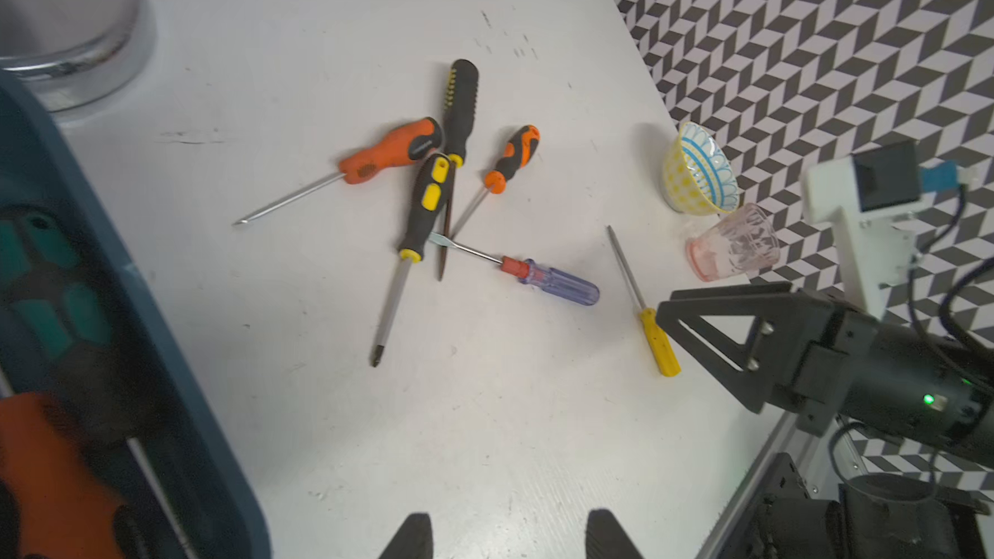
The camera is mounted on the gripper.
Input: In pixel coordinates, is x of the big orange screwdriver at pixel column 413, row 140 minus x of the yellow-handled screwdriver at pixel column 636, row 298 negative or positive?
Output: negative
Input: Using top-left origin pixel coordinates, which of the yellow-handled screwdriver at pixel column 636, row 298 or the big orange screwdriver at pixel column 413, row 140 has the maximum vertical coordinate?
Output: the yellow-handled screwdriver
Input: After rotating the image 360 degrees, is the big orange screwdriver at pixel column 413, row 140 on the left or right of the yellow-handled screwdriver at pixel column 636, row 298?
Output: left
